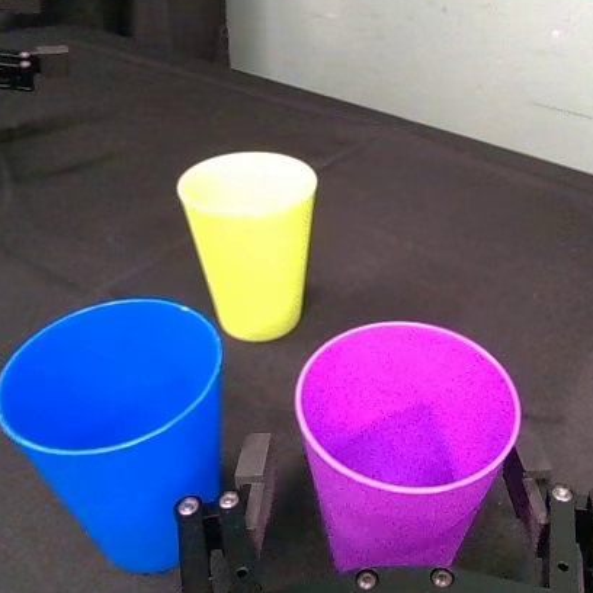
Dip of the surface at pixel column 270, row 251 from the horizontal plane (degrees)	82 deg
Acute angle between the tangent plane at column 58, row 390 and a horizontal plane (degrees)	84 deg
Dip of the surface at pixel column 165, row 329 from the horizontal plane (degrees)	86 deg
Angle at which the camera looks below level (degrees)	39 deg
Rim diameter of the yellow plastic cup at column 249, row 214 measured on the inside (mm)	59mm
